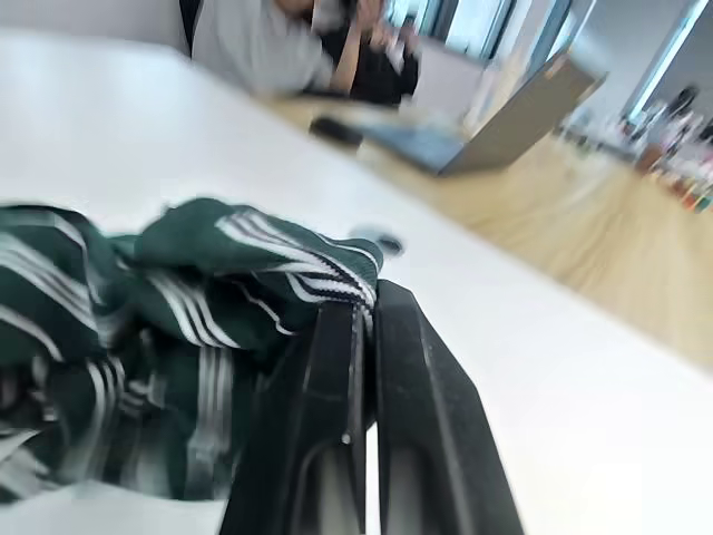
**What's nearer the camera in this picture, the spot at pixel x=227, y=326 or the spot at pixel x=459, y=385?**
the spot at pixel x=459, y=385

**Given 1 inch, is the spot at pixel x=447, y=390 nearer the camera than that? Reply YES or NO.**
NO

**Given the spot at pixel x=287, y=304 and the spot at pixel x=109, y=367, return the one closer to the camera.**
the spot at pixel x=287, y=304

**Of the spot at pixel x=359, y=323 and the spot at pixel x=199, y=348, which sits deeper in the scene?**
the spot at pixel x=199, y=348

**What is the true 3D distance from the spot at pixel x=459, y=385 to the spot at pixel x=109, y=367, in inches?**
around 4.3 inches

